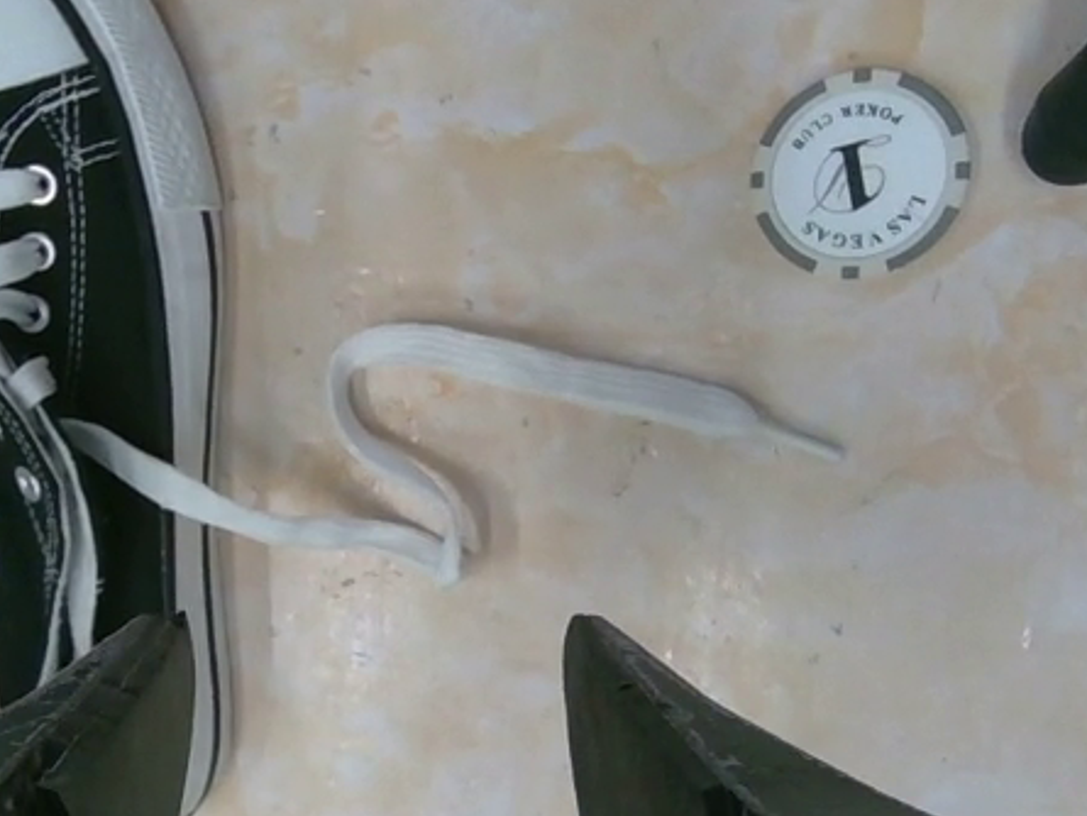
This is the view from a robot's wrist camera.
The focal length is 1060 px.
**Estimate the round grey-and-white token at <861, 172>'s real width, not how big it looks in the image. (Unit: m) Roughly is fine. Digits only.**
0.04

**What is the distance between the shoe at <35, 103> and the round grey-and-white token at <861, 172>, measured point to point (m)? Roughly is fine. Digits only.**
0.18

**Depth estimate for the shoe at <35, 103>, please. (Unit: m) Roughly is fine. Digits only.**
0.25

